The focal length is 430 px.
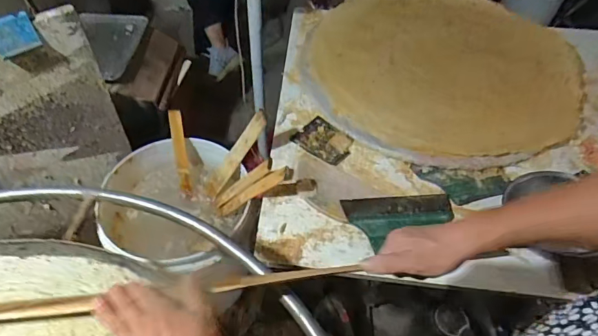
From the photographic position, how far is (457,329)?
3.707 ft

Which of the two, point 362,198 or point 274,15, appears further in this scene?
point 274,15

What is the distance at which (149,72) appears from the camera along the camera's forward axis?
4.218 feet

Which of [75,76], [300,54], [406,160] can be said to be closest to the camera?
[75,76]

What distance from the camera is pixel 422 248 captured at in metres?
0.480

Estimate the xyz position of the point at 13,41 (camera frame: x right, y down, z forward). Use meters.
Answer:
(-0.458, -0.203, 0.658)

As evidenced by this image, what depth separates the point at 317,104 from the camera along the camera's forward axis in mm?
944

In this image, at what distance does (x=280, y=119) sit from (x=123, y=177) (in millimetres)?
347

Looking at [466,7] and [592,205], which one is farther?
[466,7]

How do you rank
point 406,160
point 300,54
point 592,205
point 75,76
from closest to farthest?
point 592,205 → point 75,76 → point 406,160 → point 300,54

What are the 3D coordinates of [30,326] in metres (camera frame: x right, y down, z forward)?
(-0.289, 0.170, 0.450)

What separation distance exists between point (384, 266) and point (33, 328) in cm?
38.8

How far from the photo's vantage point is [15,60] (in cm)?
67.6

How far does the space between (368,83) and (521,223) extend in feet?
1.965

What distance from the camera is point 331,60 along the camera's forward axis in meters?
1.026

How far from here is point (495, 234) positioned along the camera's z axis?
454mm

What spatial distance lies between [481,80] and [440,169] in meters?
0.281

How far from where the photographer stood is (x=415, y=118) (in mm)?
931

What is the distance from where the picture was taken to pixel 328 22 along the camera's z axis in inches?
43.25

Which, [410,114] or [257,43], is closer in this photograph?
[410,114]

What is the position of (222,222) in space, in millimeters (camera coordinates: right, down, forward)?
(-153, 106, 842)

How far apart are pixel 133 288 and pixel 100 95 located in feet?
1.660

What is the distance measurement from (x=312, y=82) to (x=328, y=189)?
305 millimetres
